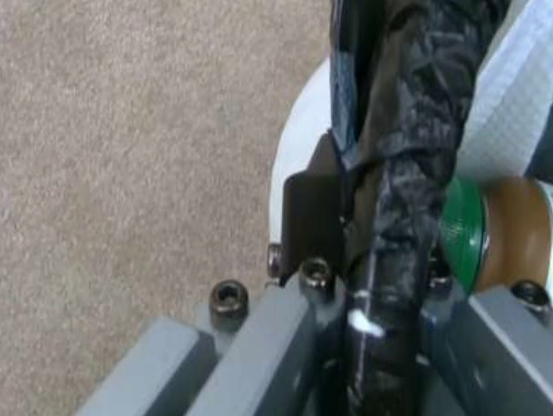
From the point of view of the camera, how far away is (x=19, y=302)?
0.392 meters

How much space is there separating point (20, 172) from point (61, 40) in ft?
0.357

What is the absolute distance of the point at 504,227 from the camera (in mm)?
147

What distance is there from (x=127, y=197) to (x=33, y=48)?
0.469 feet

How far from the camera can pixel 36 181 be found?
41.6 cm

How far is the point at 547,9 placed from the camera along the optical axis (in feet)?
0.346

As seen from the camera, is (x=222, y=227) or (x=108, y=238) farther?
(x=222, y=227)

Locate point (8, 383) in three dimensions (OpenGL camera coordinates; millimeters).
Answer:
(-214, -105, -378)

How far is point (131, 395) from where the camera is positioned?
0.241ft

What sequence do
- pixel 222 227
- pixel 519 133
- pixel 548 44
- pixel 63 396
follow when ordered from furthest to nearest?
pixel 222 227
pixel 63 396
pixel 519 133
pixel 548 44

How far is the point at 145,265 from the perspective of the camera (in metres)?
0.430

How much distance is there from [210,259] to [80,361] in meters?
0.130

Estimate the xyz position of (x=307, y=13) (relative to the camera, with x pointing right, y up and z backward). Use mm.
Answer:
(41, 188, -558)

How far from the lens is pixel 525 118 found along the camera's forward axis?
0.437 ft

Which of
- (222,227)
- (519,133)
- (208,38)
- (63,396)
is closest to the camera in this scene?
(519,133)

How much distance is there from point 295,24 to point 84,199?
28.8cm

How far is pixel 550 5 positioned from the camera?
0.105 metres

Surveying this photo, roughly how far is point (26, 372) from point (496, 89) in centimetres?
39.3

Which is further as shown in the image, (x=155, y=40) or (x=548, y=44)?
(x=155, y=40)

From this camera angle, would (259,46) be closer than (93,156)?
No

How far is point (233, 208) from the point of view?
18.48 inches

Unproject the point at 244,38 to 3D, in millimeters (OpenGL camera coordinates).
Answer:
(-37, 150, -519)
